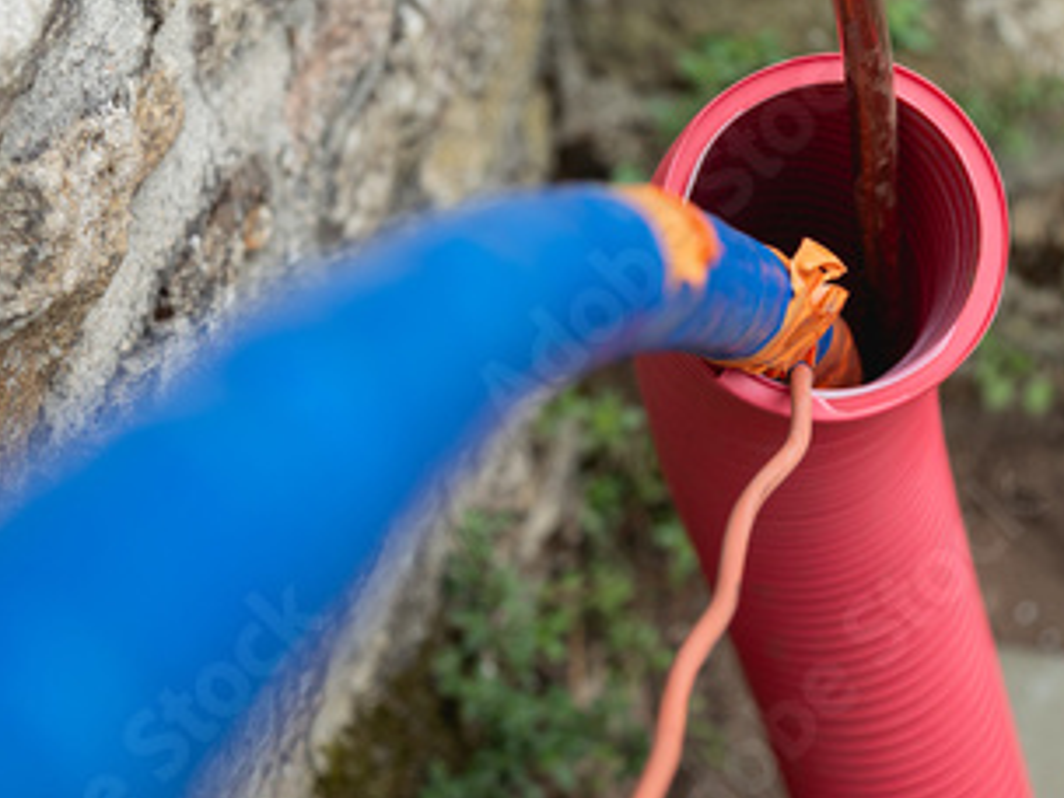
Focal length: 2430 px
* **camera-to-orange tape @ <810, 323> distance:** 39.6 inches.
